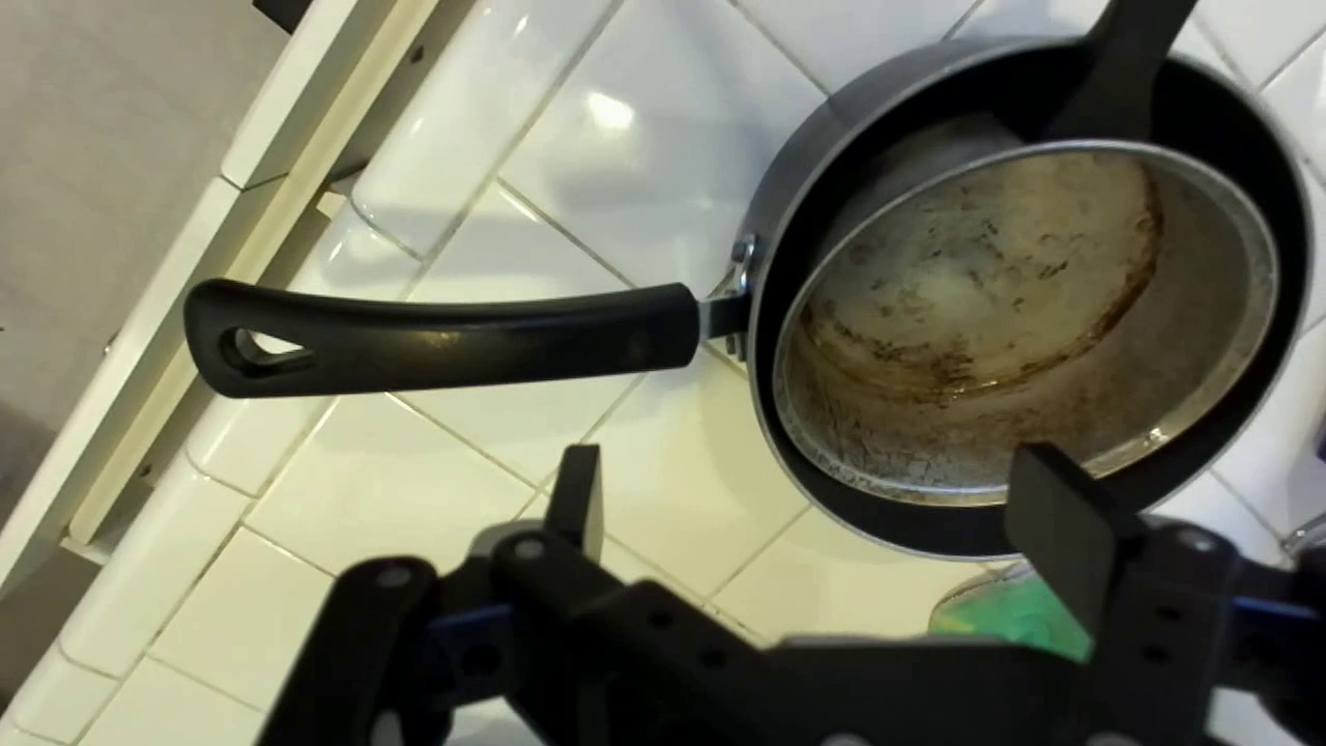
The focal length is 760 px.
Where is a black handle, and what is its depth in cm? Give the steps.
Position in the image: (375, 345)
Edge pixels: (186, 337), (698, 343)
Span in pixels = sqrt((698 - 186)^2 + (343 - 337)^2) = 512 px
True span ≈ 15.0 cm
Distance from the camera = focal length * true span / span in pixels = 760 * 15.0 / 512 = 22.3 cm
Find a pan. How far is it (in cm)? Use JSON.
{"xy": [1144, 302], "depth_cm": 31.7}
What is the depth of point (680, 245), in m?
0.33
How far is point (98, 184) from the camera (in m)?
1.26
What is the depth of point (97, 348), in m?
1.39
